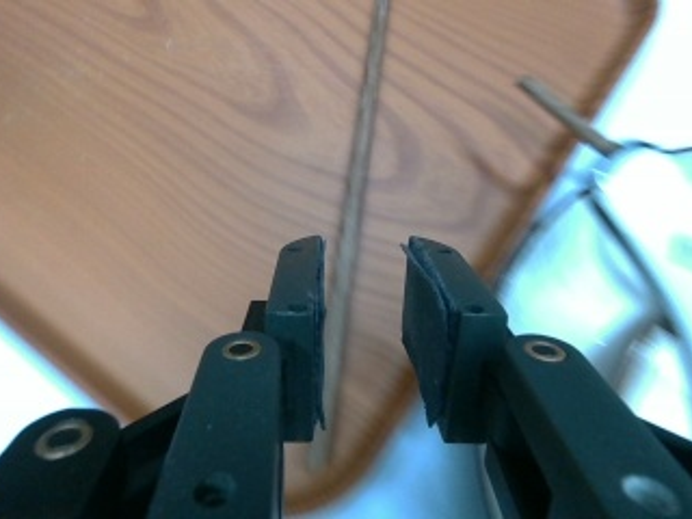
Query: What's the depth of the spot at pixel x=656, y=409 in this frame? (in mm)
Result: 139
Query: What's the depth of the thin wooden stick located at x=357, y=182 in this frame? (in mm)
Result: 174
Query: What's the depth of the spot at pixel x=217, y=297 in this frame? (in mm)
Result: 159
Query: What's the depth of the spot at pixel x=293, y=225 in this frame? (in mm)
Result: 168
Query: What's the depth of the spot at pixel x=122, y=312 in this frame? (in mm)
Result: 155
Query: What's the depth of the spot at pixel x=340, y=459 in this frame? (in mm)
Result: 143
